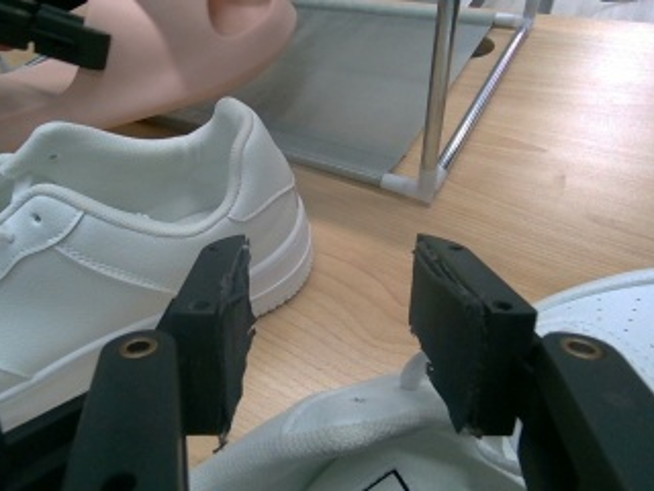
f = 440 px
1. Compute the depth of the spot at (587,322) in camera coordinates.
about 6.3 in
2. Along the viewing direction, how far away is the spot at (485,352)?
about 3.0 in
3. Find the distance between the spot at (485,352) and the spot at (442,201).
about 8.8 in
4. Find the distance between the spot at (205,115) and the spot at (587,322).
about 12.5 in
5. The spot at (583,78): how much farther than the spot at (379,295)?
about 4.8 in
6. distance from camera to the spot at (205,115)?
about 14.6 in
7. Tell me the distance from the viewpoint to the spot at (624,291).
about 6.8 in
